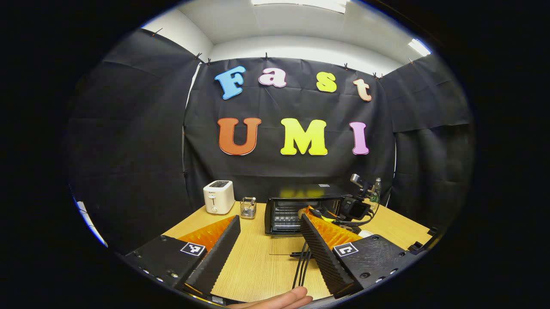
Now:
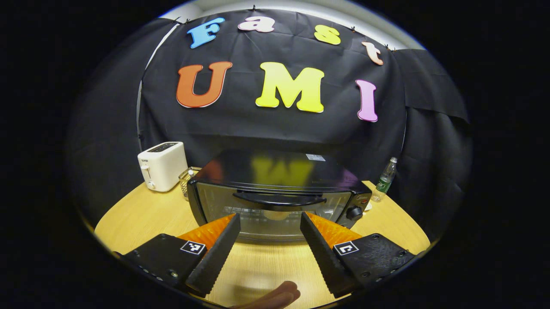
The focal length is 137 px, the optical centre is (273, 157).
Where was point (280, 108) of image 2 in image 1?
[297, 155]
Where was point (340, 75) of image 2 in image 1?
[337, 121]
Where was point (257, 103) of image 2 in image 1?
[281, 152]
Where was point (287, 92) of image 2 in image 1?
[301, 142]
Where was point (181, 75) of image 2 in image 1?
[221, 126]
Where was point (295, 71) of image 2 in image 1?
[305, 124]
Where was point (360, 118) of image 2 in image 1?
[354, 154]
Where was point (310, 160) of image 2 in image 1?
[321, 187]
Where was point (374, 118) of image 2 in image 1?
[365, 151]
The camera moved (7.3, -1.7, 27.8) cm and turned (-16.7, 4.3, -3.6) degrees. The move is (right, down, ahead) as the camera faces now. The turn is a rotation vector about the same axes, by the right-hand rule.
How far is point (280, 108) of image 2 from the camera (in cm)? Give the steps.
Same point in image 1: (297, 155)
Lens distortion: too large to triangulate
Estimated depth ≈ 57.9 cm
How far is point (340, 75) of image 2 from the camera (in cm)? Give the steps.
Same point in image 1: (337, 121)
Lens distortion: too large to triangulate
Estimated depth ≈ 53.4 cm
